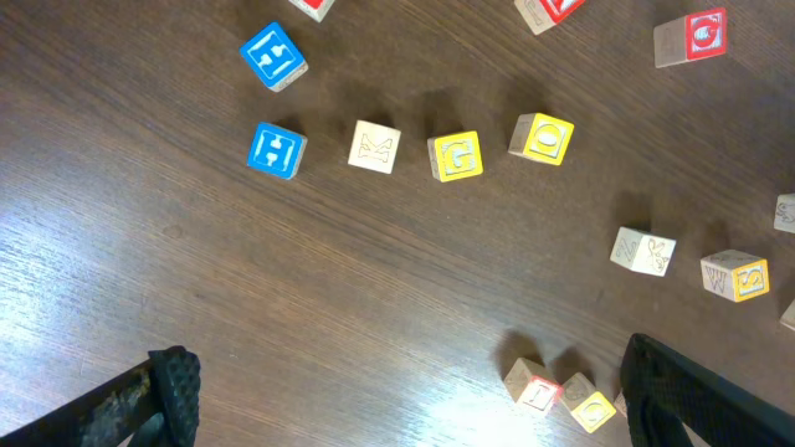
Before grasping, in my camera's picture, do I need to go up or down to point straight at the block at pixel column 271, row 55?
up
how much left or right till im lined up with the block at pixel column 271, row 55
0.081m left
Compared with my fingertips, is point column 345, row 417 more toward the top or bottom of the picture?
bottom
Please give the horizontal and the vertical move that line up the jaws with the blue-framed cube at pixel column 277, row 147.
0.080m left, 0.001m up
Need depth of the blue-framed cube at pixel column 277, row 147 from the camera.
0.267m
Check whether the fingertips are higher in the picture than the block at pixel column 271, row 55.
no
